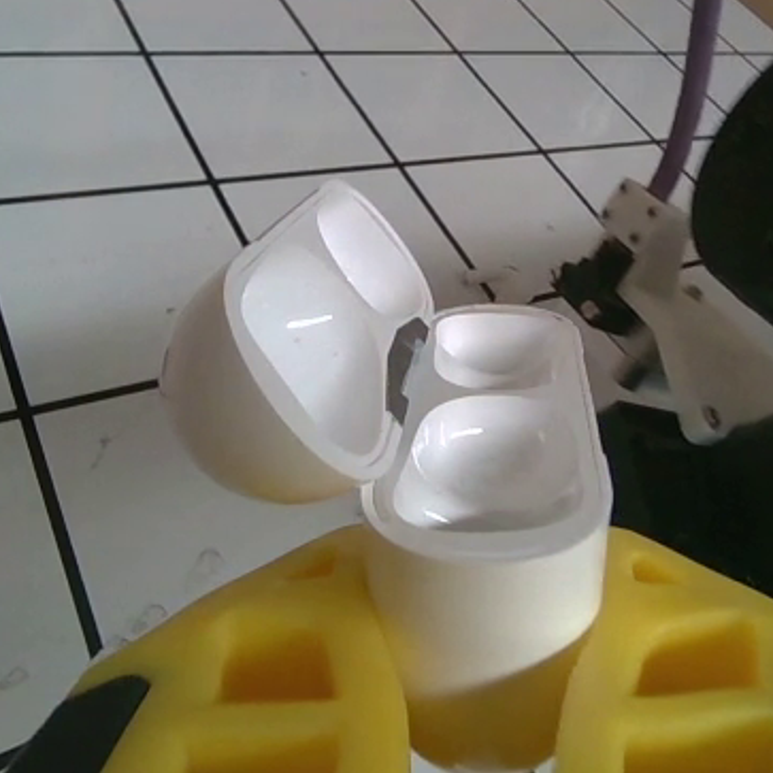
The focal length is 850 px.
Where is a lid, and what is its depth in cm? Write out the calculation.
Location: (329, 294)
Edge pixels: (264, 235), (405, 411)
Span in the image = √((405 - 264)² + (411 - 235)²) = 226 px
Actual span ≈ 2.1 cm
Distance from the camera = focal length · actual span / span in the image = 850 · 2.1 / 226 = 7.9 cm
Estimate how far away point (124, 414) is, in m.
0.283
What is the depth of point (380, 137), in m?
0.448
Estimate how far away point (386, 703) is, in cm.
6.0
